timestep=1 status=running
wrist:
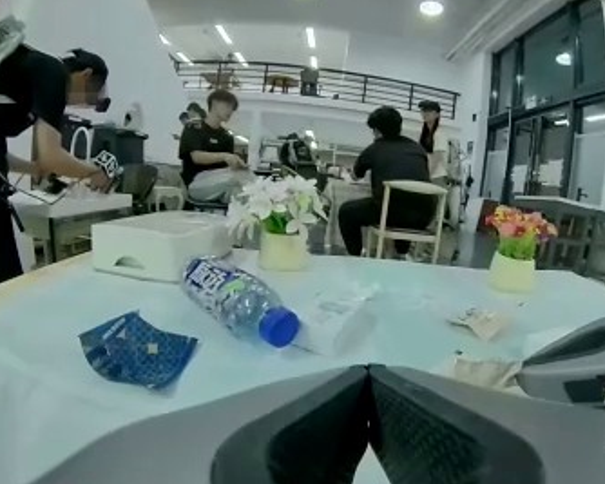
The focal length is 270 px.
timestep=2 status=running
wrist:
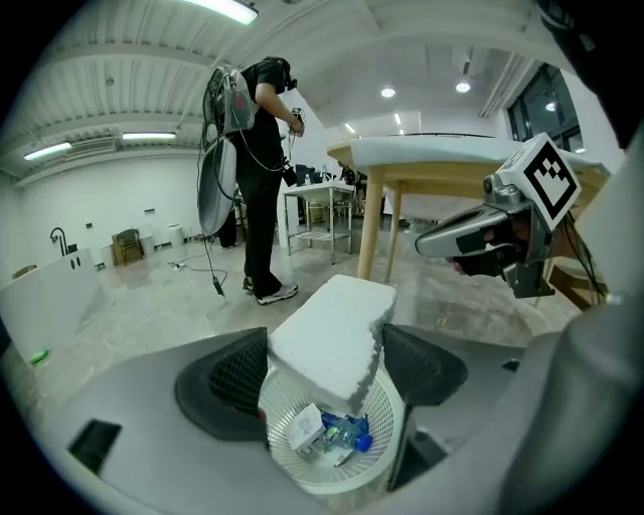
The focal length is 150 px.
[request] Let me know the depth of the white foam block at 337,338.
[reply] 0.08 metres
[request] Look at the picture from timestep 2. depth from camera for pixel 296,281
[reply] 1.19 metres
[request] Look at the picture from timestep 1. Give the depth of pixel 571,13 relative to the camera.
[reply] 2.22 metres
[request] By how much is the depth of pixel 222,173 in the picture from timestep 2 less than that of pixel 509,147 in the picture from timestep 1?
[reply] 3.80 metres
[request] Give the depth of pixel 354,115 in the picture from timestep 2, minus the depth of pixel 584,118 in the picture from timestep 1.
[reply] 3.14 metres
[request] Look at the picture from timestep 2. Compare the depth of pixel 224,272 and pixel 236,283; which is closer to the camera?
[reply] Pixel 236,283
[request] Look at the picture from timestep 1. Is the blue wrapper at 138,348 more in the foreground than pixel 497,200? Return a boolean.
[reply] True
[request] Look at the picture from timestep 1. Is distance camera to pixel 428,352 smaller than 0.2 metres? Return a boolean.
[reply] False
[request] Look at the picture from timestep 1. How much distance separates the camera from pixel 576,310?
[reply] 0.37 metres
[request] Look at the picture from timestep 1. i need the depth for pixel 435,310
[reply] 0.41 metres
